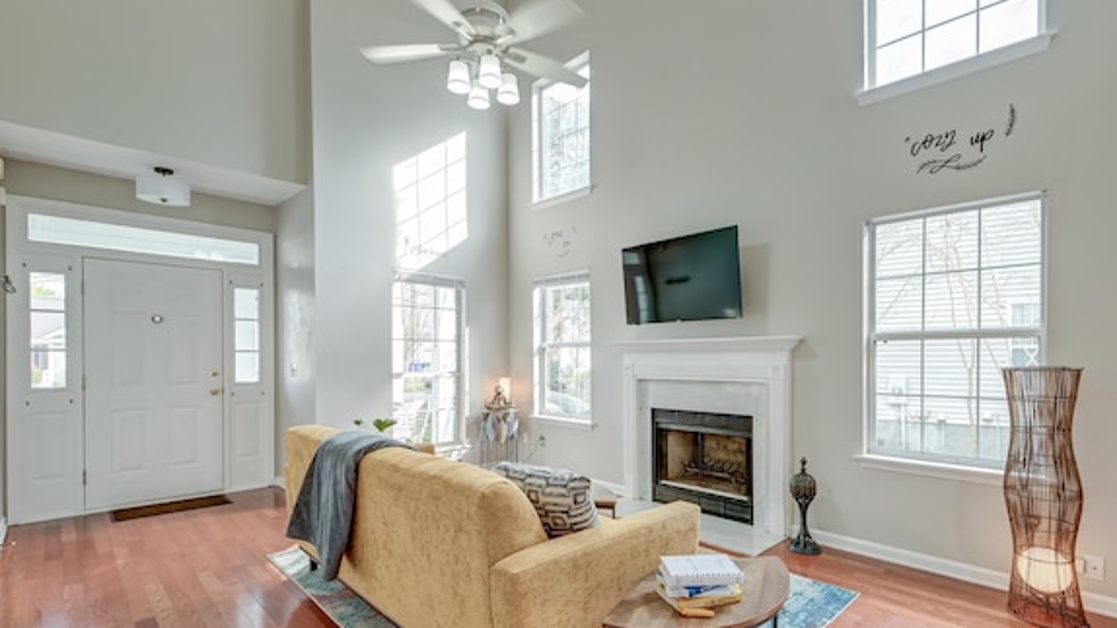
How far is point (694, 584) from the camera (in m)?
1.84
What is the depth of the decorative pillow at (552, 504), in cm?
206.4
